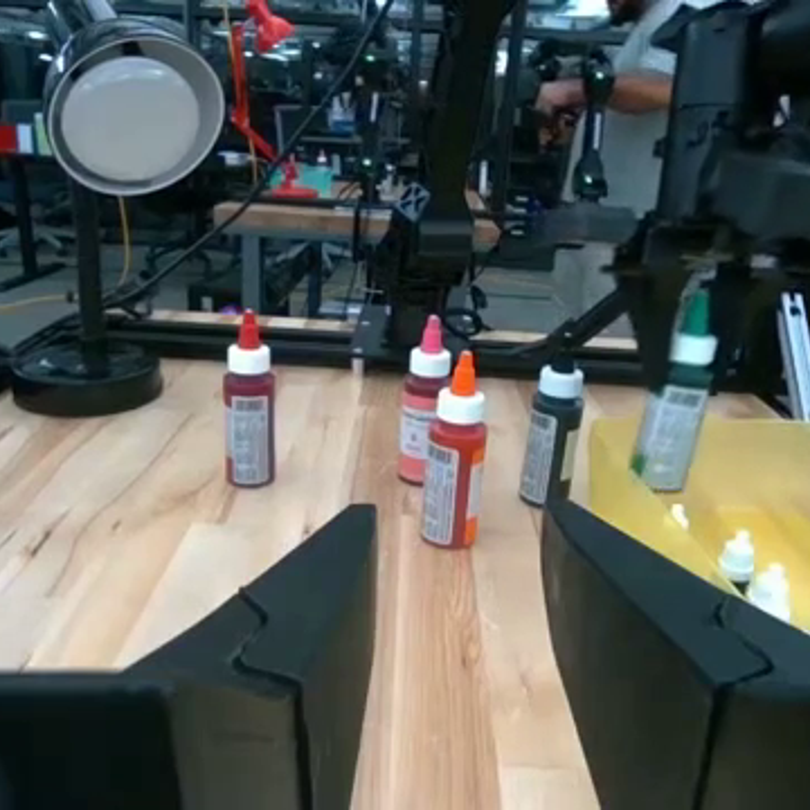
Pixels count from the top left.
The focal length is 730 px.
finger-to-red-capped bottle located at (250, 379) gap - 15.3 in
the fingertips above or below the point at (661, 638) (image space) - above
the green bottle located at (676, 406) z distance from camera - 16.8 in
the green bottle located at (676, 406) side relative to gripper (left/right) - right
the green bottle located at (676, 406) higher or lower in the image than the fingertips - higher
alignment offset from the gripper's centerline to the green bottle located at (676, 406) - right 5.9 in; down 3.4 in
